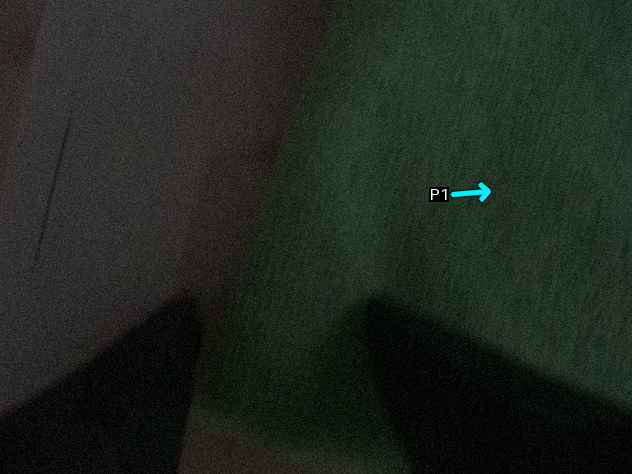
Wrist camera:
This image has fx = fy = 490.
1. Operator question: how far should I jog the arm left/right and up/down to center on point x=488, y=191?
right by 4.6 cm and up by 2.6 cm
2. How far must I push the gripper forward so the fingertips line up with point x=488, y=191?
1.5 cm
